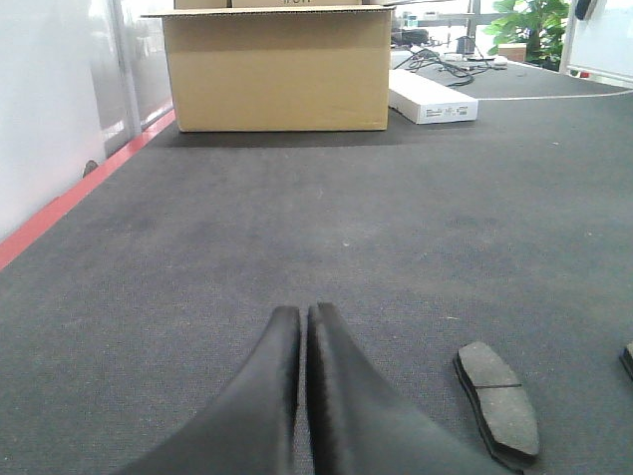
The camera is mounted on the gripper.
In the real scene, pixel x=160, y=247 and pixel x=139, y=427 are separated by 26.8 centimetres, point to point.
In the real scene, pixel x=252, y=422 and pixel x=254, y=31 are separated by 100.3 centimetres, point to point.
In the real scene, pixel x=261, y=140 and pixel x=355, y=250 are separated by 53.3 centimetres, point to point.
The distance between the camera and pixel x=387, y=342 comes out to 40.1 centimetres.
Of pixel x=160, y=247 and pixel x=139, y=427, the camera is closer to pixel x=139, y=427.
